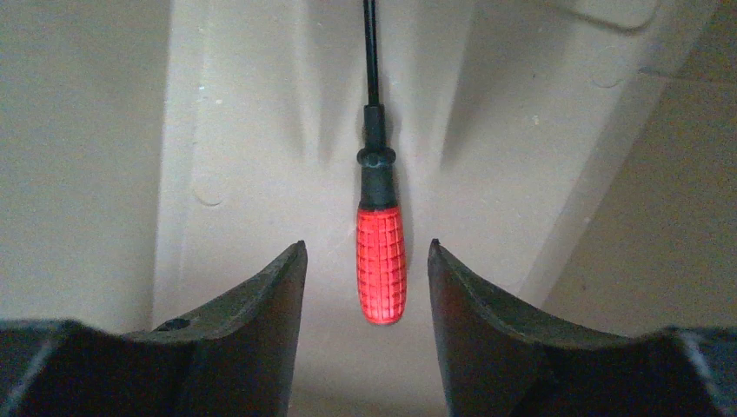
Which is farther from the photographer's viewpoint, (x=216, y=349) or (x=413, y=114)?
(x=413, y=114)

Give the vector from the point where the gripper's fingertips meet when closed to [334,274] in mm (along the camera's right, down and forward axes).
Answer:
(-18, 17, 44)

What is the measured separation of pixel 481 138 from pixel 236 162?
0.111 meters

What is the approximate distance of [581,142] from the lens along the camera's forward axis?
16.3cm

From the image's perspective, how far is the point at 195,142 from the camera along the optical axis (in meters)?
0.169

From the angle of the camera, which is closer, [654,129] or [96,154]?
[96,154]

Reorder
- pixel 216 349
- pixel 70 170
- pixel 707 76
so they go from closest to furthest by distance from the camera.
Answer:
pixel 216 349
pixel 70 170
pixel 707 76

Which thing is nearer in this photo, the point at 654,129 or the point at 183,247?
the point at 654,129

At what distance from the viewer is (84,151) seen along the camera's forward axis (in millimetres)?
117

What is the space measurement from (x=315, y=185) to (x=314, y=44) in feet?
0.199

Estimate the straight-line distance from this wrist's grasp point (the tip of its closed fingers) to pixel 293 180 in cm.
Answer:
5.2

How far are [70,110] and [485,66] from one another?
14.4 centimetres

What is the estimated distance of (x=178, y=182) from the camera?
0.571 feet

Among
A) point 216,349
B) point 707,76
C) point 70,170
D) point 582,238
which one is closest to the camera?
point 216,349

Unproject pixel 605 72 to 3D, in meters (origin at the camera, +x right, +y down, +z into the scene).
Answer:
(0.095, -0.056, 0.152)

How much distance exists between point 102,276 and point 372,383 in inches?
5.95

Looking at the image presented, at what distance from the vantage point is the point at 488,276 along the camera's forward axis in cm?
19.0

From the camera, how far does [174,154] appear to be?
0.547ft

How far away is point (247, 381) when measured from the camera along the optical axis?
7.8 centimetres

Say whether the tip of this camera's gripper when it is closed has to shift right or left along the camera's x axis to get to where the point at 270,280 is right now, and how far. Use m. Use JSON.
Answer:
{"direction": "left", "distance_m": 0.026}

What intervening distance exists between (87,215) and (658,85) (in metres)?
0.225

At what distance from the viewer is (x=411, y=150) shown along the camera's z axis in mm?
167

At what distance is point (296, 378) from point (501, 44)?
0.206 meters

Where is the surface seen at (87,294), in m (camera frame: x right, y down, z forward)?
(-0.109, 0.033, 0.142)

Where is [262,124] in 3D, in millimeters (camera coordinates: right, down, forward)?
(-48, -37, 165)

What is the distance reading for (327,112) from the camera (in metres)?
0.162

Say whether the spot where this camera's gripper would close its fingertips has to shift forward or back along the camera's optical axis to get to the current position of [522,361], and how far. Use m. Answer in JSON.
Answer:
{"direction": "back", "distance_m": 0.091}
